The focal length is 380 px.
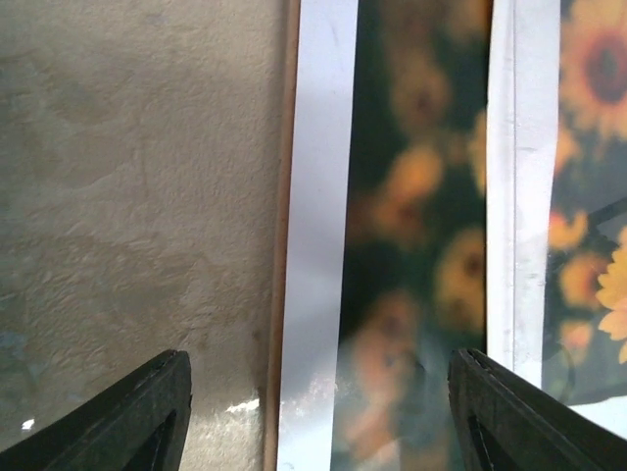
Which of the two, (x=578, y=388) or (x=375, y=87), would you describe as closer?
(x=375, y=87)

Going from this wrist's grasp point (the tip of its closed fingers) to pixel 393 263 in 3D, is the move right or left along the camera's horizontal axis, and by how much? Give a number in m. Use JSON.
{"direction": "right", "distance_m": 0.022}

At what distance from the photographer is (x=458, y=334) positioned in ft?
0.409

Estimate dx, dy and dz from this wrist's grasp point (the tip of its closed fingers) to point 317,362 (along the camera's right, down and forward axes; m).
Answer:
(0.000, 0.002, 0.015)

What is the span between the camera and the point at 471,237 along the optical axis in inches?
4.86

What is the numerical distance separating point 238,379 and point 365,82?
9.2 cm

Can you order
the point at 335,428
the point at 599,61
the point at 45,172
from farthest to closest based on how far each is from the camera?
the point at 599,61 → the point at 335,428 → the point at 45,172

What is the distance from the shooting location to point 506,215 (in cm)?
12.7

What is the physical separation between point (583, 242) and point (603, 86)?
57 millimetres

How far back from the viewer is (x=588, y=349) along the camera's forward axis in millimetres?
144

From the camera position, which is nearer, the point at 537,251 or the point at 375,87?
the point at 375,87

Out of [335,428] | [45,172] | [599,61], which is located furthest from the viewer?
[599,61]

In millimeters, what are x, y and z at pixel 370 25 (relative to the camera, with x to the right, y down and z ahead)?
(16, -60, 108)

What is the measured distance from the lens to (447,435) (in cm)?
12.6

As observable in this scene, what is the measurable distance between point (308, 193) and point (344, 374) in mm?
54

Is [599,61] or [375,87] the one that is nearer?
[375,87]

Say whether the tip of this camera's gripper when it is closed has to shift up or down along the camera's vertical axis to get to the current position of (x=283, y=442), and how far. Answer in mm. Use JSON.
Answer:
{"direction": "down", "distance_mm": 24}

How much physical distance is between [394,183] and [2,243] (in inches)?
4.00

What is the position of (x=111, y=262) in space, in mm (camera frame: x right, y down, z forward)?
(-52, 6, 97)

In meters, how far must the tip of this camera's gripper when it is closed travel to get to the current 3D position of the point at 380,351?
0.028

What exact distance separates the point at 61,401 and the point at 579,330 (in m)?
0.169

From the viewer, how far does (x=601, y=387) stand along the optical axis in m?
0.147

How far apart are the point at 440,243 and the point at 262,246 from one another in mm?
55

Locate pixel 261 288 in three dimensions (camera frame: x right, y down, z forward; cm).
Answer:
(-1.5, 1.5, 10.9)

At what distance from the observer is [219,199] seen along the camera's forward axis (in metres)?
0.104

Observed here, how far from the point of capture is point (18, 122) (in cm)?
8.9

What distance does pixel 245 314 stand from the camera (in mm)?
108
